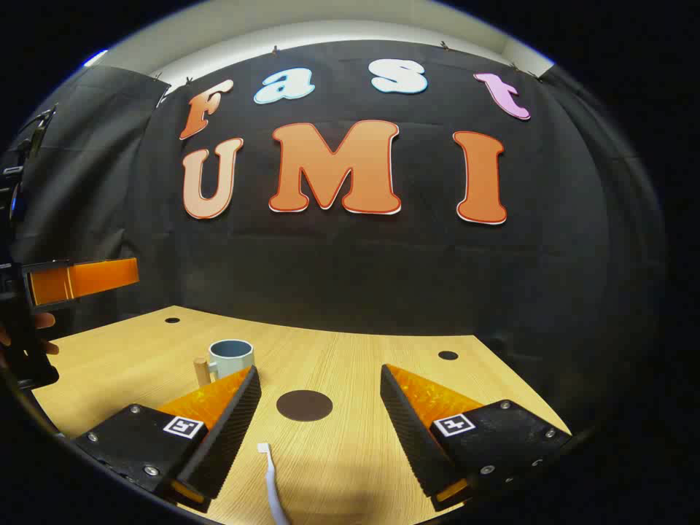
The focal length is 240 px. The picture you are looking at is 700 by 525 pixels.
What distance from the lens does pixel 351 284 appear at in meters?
0.620

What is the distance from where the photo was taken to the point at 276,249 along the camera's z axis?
63.1cm

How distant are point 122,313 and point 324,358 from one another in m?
1.021

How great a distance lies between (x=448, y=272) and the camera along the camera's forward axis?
568mm

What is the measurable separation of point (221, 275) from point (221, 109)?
69.7cm

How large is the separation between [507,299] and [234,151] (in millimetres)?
955

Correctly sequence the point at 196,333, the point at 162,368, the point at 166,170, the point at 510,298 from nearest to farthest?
the point at 162,368 → the point at 196,333 → the point at 510,298 → the point at 166,170

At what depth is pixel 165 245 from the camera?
688 millimetres

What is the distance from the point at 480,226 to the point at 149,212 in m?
1.130

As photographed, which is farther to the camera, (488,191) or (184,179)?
(184,179)

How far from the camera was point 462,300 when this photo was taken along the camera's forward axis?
22.75 inches

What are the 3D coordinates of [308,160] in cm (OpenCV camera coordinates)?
(-10.0, -30.8, 55.7)

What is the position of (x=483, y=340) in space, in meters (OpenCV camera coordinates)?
(0.415, 0.260, 0.589)

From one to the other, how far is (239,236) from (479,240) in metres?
0.675

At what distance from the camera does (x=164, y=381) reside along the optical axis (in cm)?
25.3

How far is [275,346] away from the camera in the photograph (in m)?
0.508

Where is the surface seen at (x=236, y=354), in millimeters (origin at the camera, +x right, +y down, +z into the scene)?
(-190, 179, 338)

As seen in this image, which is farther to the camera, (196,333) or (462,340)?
(462,340)

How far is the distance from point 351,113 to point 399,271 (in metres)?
0.507

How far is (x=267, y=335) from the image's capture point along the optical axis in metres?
0.576

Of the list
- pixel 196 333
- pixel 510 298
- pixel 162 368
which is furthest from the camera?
pixel 510 298

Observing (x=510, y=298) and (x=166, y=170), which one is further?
(x=166, y=170)

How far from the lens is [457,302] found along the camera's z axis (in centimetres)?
58.2
